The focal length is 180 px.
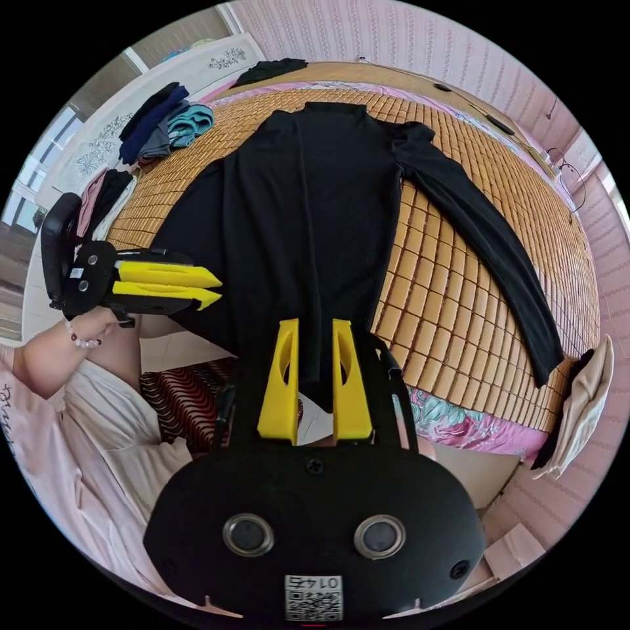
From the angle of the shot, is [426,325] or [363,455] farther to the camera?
[426,325]

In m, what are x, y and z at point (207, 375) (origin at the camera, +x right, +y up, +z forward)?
(-0.260, -0.131, 0.387)

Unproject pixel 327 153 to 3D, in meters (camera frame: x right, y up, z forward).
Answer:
(0.019, 0.273, 0.229)

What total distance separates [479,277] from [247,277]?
0.968ft

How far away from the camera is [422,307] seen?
0.610 feet

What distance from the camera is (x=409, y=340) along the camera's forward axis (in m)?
0.184

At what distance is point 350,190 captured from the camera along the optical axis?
8.29 inches

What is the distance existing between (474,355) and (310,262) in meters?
0.225

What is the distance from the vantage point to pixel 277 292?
0.202 metres

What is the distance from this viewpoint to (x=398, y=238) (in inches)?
7.75

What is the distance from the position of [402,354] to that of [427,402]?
0.068 m

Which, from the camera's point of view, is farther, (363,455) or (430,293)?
(430,293)

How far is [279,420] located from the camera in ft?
0.199

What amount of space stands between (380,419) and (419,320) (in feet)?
0.517

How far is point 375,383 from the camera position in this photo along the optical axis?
0.247ft

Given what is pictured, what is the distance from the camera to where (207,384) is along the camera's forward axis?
0.359m

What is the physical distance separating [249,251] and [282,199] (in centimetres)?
8.8

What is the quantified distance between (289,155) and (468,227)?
0.299m

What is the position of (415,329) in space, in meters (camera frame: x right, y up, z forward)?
(0.110, -0.010, 0.185)

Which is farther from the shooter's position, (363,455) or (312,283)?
(312,283)

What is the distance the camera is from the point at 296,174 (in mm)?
227
